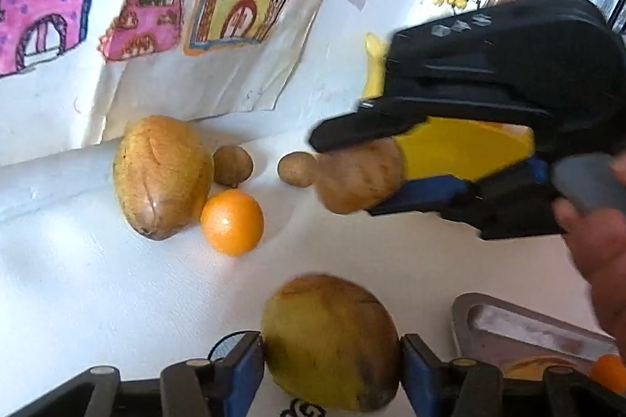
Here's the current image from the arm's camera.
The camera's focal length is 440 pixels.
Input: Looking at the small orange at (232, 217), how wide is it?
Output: Approx. 3.2 cm
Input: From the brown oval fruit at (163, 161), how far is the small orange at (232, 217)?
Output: Approx. 4.5 cm
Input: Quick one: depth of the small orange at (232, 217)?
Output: Approx. 21.7 cm
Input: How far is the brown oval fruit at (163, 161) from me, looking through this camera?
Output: Approx. 19.6 cm
